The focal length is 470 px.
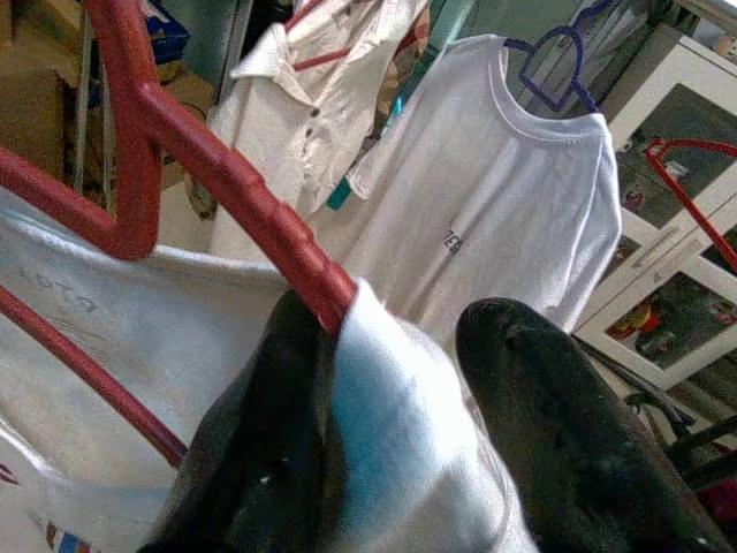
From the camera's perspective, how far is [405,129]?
0.595 m

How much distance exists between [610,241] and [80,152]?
1.013 m

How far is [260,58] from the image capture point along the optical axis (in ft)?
1.389

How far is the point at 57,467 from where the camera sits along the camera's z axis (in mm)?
205

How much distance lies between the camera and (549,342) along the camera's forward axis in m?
0.074

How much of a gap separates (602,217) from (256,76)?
329 mm

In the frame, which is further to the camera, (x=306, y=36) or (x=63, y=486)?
(x=306, y=36)

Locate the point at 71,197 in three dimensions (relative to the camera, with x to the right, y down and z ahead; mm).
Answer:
(-66, -17, 103)

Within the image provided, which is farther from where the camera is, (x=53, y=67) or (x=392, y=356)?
(x=53, y=67)

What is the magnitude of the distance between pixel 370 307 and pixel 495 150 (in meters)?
0.452

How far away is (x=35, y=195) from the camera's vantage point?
0.102 meters

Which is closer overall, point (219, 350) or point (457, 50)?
point (219, 350)

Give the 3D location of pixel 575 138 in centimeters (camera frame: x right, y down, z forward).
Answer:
(18.2, -11.8, 40.8)

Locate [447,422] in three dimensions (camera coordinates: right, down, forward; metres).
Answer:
(0.012, 0.023, 0.070)

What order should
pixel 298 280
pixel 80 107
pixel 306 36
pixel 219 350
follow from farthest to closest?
pixel 80 107
pixel 306 36
pixel 219 350
pixel 298 280

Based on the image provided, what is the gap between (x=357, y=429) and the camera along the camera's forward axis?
2.71 inches

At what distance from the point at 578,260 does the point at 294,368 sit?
38.2 centimetres

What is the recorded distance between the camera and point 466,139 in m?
0.514

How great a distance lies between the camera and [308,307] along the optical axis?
7.1 cm

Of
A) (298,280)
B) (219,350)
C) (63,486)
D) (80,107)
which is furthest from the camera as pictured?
(80,107)

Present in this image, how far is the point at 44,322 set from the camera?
0.477ft

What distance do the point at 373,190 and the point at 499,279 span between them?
0.236m

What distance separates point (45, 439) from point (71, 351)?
90 mm
